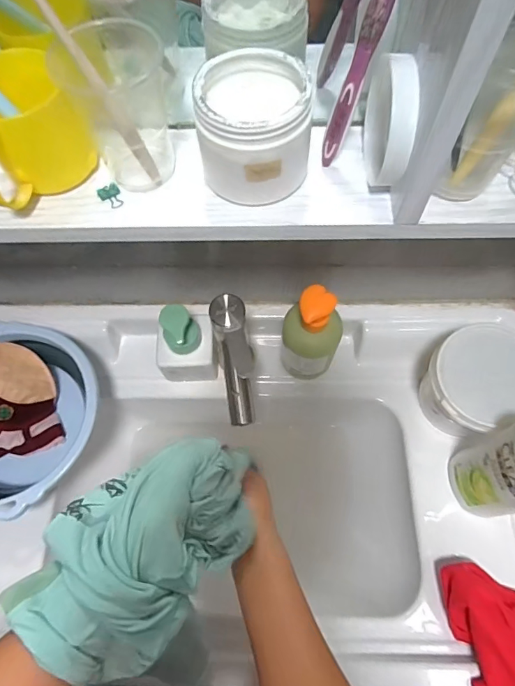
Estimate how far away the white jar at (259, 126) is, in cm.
30.3
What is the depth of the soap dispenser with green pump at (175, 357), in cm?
58.0
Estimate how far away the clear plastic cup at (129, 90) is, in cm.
30.7
